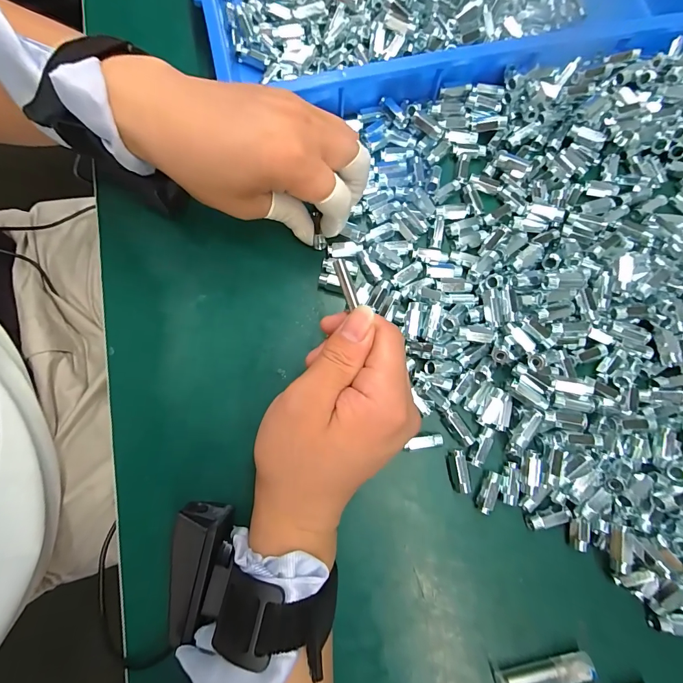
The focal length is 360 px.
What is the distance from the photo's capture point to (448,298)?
0.271 m

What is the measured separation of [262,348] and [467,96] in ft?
0.882

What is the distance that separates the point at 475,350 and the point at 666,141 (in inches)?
9.48

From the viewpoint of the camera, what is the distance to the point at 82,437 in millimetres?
348

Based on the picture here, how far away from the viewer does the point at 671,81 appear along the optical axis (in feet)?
0.971

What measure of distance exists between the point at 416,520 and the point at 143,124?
0.961 ft

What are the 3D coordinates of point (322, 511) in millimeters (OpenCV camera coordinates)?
(-10, 88, 188)

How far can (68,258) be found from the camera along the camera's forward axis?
0.386 meters

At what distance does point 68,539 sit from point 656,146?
0.617 meters

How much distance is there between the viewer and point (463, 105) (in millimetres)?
305

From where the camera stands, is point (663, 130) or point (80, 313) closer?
point (663, 130)

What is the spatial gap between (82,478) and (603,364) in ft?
1.452

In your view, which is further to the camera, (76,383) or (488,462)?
(76,383)

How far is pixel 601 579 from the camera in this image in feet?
0.787

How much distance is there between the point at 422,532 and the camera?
0.804 feet

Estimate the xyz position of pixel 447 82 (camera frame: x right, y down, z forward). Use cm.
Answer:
(8.7, -21.3, 29.9)

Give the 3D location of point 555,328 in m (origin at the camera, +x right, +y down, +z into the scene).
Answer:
(0.152, -0.009, 0.259)

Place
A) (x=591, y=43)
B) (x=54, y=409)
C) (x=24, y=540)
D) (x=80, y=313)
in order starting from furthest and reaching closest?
(x=80, y=313)
(x=54, y=409)
(x=591, y=43)
(x=24, y=540)

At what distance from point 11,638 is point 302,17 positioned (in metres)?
1.213

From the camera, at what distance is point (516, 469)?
24.2 centimetres

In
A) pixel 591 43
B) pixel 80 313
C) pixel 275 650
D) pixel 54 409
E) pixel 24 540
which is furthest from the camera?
pixel 80 313

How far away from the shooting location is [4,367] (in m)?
0.291

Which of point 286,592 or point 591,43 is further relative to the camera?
point 591,43
